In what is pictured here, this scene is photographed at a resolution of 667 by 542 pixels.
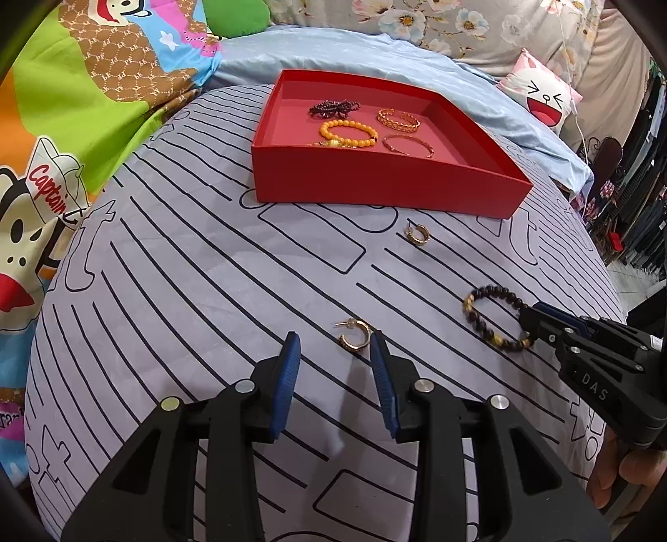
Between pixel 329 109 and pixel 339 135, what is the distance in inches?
1.98

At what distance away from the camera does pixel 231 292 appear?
139 millimetres

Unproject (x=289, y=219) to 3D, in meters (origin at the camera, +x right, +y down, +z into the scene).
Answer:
(-0.031, -0.036, 0.174)

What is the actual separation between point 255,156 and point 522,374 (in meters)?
0.23

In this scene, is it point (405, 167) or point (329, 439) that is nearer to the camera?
point (329, 439)

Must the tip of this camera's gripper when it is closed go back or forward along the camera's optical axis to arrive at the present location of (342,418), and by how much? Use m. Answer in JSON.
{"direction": "back", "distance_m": 0.020}

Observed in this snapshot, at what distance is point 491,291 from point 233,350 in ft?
0.58

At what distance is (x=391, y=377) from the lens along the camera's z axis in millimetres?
84

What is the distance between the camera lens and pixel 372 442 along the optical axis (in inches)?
4.14

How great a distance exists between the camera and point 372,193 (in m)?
0.18

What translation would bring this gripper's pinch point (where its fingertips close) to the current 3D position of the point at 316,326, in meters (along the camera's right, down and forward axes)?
(-0.009, -0.005, 0.006)

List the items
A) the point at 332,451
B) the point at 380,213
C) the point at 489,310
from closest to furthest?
1. the point at 332,451
2. the point at 489,310
3. the point at 380,213

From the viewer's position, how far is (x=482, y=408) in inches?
2.54

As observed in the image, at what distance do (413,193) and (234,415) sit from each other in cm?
17.9

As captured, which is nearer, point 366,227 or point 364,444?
point 364,444

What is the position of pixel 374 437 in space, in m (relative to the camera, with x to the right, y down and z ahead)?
(0.020, 0.082, 0.107)

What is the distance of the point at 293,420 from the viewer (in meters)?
0.11

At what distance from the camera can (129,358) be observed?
0.10m

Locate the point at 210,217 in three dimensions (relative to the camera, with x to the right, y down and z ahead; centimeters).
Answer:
(-8.9, -3.9, 16.7)

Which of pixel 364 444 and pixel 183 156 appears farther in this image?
pixel 183 156

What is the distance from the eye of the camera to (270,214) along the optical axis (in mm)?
174

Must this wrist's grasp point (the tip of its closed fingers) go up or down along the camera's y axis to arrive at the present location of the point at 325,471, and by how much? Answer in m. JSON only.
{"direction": "down", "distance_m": 0.060}

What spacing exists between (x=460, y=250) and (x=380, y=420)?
5.38 inches

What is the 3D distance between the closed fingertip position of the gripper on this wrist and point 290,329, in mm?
23

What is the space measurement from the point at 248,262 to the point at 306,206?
0.06 metres

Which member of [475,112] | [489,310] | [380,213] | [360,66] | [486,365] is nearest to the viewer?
[486,365]

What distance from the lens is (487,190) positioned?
0.18 m
